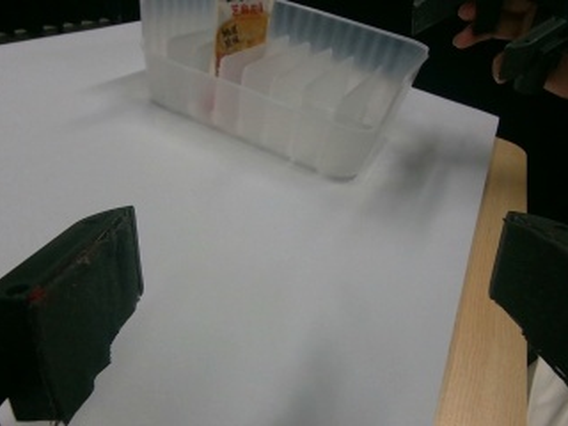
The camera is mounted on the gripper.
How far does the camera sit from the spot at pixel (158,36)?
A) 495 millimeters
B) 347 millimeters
B
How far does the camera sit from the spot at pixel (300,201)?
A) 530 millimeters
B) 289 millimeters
B
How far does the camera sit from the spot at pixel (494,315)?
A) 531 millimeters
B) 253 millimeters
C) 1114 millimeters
B
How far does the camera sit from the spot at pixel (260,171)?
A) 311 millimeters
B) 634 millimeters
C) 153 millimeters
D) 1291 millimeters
A
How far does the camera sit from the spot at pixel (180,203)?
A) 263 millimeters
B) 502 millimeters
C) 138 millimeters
A
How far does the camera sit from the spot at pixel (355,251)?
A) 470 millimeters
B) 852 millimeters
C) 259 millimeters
C
